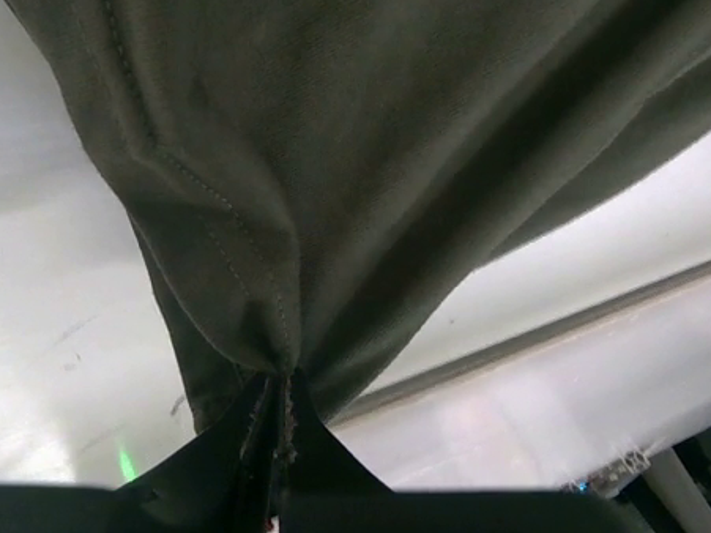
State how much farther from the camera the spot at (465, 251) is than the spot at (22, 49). Roughly 10.5 centimeters
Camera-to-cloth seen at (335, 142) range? Roughly 18.0 centimeters
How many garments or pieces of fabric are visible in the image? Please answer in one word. One
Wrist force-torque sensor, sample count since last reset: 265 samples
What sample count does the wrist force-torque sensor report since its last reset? The sensor reports a count of 265 samples.
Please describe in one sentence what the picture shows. A dark olive-grey piece of stitched fabric is pinched between the black jaws of a gripper, with pale, smooth surfaces behind it.
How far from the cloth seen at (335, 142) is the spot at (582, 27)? Roughly 8.9 centimeters
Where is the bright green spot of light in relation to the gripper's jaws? To the left of the jaws.
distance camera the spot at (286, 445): Roughly 9.4 centimeters
